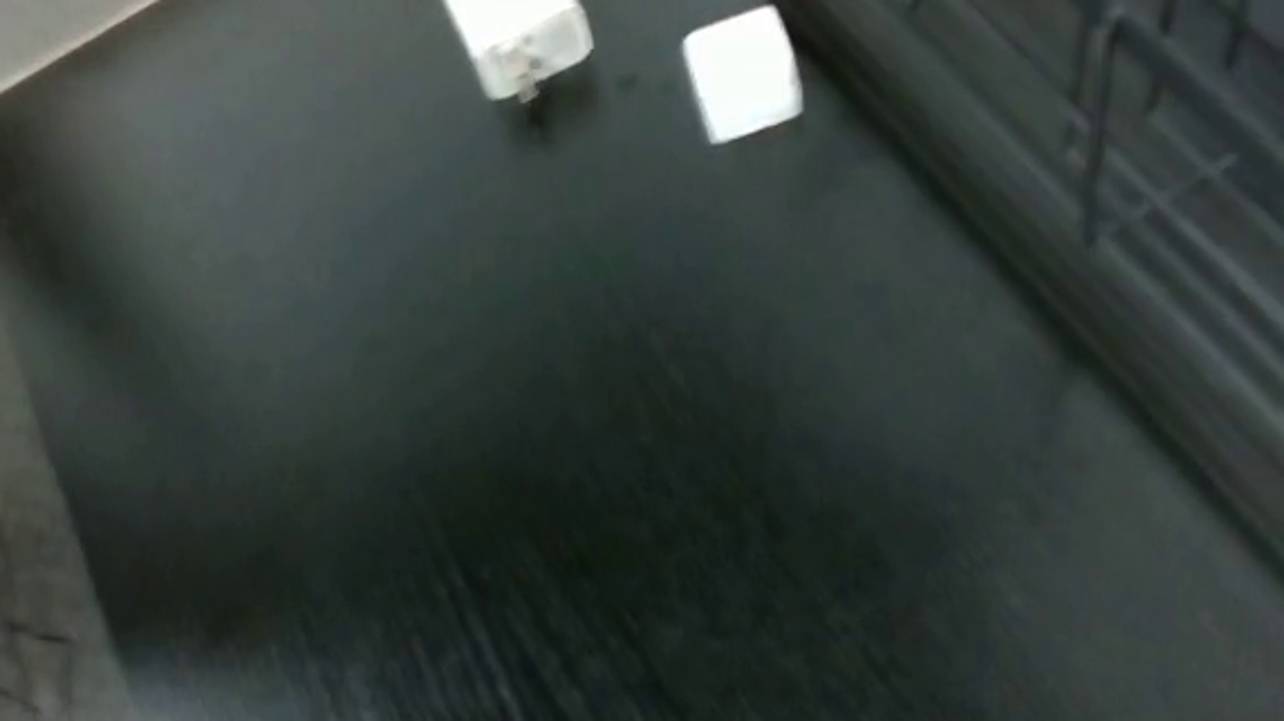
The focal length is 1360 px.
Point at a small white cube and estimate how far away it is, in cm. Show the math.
Location: (738, 59)
Edges: (726, 21), (762, 129)
Size in the image = √((762 − 726)² + (129 − 21)²) = 114 px
Actual size ≈ 4.2 cm
Depth = focal length × actual size / size in the image = 1360 × 4.2 / 114 = 50.1 cm
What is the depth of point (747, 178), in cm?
51.7
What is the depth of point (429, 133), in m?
0.566
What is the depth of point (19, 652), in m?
1.472
